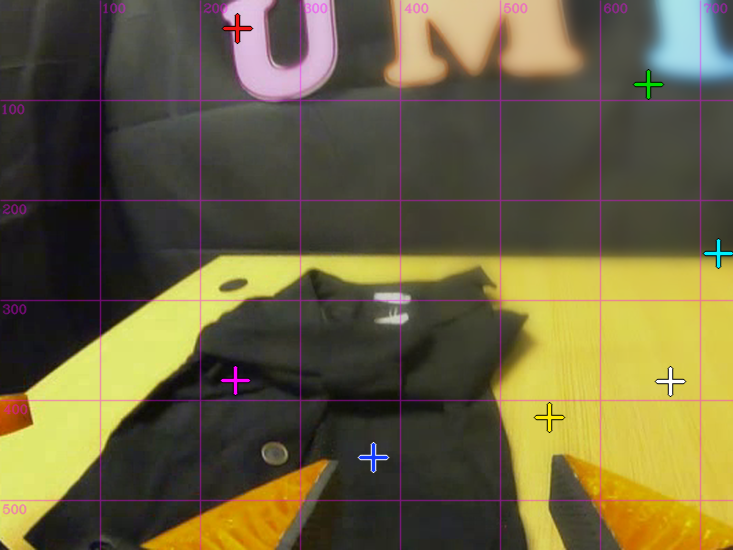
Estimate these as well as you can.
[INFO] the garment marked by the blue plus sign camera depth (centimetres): 34
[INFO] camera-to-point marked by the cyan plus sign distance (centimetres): 66
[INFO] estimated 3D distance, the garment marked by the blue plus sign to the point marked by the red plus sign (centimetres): 94
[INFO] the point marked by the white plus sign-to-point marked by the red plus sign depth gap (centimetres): 44
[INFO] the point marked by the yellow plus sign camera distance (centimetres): 35
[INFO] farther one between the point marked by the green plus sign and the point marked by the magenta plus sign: point marked by the green plus sign
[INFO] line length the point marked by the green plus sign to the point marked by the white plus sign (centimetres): 58
